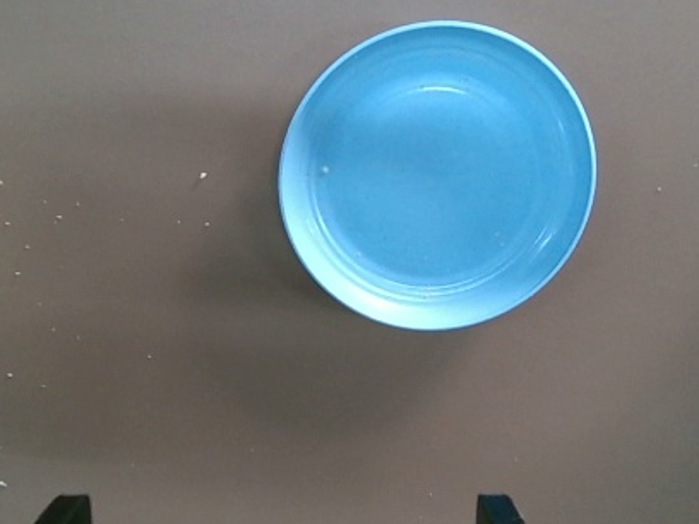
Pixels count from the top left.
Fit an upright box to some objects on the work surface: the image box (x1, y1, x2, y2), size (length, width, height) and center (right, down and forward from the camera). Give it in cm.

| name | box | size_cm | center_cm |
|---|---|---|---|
| blue plate | [279, 22, 596, 330] | [19.3, 19.2, 2.3] | [5.6, -5.1, 43.2] |

